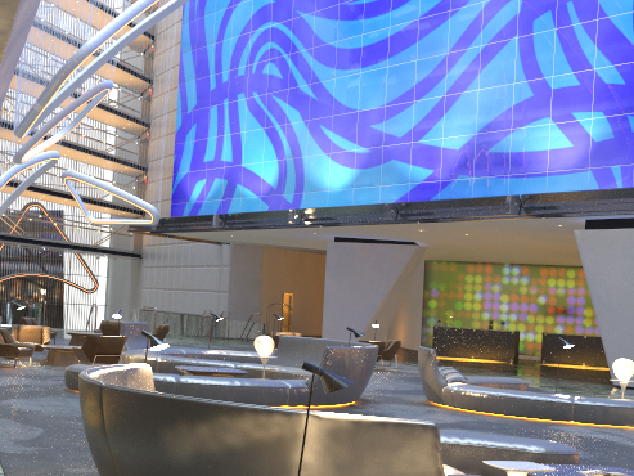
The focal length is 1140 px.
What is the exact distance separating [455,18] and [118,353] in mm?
17077

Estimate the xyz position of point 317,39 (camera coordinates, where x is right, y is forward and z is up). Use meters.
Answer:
(-0.04, 40.47, 6.94)

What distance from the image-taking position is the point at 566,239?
3598 cm

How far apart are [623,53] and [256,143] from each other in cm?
1677

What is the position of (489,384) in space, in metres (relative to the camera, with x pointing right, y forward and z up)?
(3.25, 21.96, -2.78)

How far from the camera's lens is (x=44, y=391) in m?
17.6

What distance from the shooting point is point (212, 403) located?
7140 mm

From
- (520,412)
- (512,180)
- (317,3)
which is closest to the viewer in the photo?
(520,412)

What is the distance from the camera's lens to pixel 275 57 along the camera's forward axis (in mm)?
42515

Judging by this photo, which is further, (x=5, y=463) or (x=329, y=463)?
(x=5, y=463)

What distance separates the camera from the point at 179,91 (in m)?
48.4

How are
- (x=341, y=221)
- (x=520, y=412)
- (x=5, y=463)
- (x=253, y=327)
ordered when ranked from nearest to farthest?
(x=5, y=463), (x=520, y=412), (x=341, y=221), (x=253, y=327)

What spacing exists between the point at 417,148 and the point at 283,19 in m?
9.51

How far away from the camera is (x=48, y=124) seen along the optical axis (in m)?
35.3

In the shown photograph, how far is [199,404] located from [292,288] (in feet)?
164

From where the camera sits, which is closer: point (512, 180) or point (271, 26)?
point (512, 180)

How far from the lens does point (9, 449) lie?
1110 cm

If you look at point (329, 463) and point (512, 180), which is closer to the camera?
point (329, 463)

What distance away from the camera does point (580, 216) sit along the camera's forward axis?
29.9 metres

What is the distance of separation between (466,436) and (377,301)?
2947 centimetres

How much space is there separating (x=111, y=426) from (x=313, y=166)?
3240cm

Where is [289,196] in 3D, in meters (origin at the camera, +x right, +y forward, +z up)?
(-0.99, 41.02, 1.49)

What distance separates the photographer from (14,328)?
25.4 m
